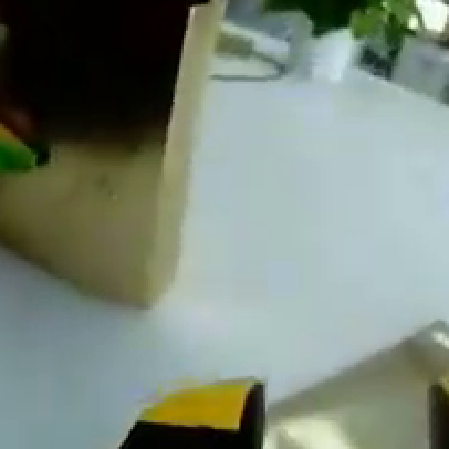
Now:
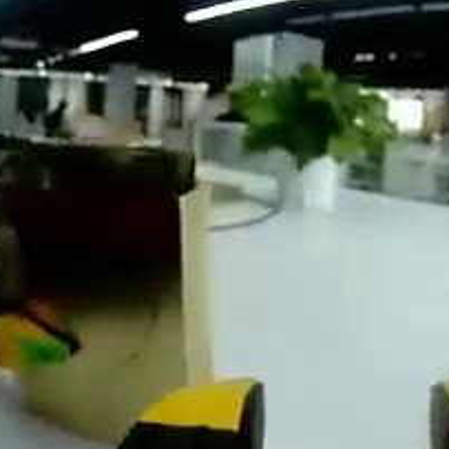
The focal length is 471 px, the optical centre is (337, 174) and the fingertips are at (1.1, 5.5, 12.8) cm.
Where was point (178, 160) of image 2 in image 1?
out of view
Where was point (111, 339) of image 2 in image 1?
[85, 159]
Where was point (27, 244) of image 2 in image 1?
[17, 46]
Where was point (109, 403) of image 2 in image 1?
[75, 231]
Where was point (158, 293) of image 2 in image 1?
[144, 123]
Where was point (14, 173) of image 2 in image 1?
out of view
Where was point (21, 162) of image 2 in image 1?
out of view
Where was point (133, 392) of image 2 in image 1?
[102, 224]
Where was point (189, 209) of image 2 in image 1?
[196, 25]
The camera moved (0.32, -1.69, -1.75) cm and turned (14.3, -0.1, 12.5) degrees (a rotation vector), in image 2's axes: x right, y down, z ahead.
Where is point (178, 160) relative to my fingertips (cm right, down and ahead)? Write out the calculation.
Match in image 1: out of view, so can't triangulate
Depth: about 19.7 cm
Right of the camera: about -7.0 cm
Down from the camera: about -0.6 cm
From the fingertips = (right, down, depth) - fingertips = (-7.0, -0.6, 19.7) - (1.1, 5.5, 12.8) = (-8.1, -6.1, 6.9) cm
Is that point where the fingertips would close? no
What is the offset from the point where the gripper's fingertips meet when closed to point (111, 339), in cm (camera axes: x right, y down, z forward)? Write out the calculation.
Match in image 1: (85, 159)
Lens distortion: too large to triangulate
Depth: about 20.8 cm
Right of the camera: about -11.4 cm
Down from the camera: about 8.4 cm
From the fingertips = (right, down, depth) - fingertips = (-11.4, 8.4, 20.8) - (1.1, 5.5, 12.8) = (-12.5, 2.9, 8.0) cm
Is that point where the fingertips would close? no
